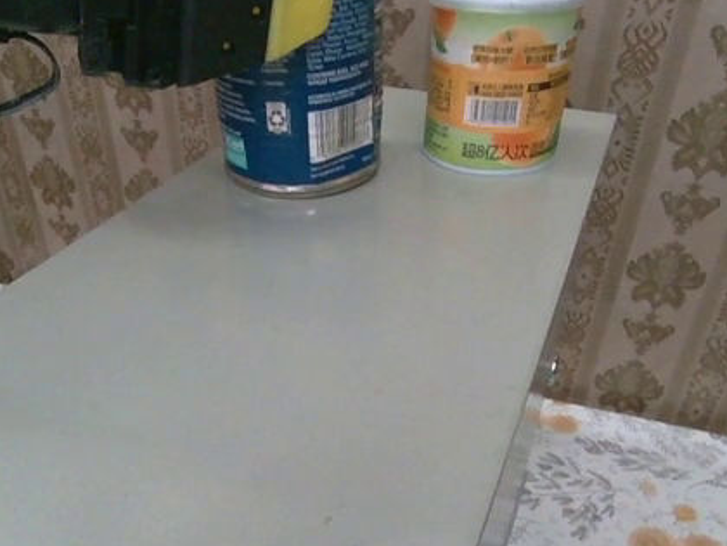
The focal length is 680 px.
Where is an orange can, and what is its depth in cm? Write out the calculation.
Position in the image: (499, 70)
Edge pixels: (431, 65), (570, 72)
Size in pixels = sqrt((570 - 431)^2 + (72 - 65)^2) = 139 px
True size: about 6.8 cm
Depth = focal length * true size / size in pixels = 680 * 6.8 / 139 = 33.3 cm
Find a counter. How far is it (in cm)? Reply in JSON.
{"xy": [201, 425], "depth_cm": 21.0}
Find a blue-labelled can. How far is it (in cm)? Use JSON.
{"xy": [305, 78], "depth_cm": 30.2}
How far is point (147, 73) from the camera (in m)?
0.267
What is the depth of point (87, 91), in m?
0.752
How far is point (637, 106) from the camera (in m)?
0.565
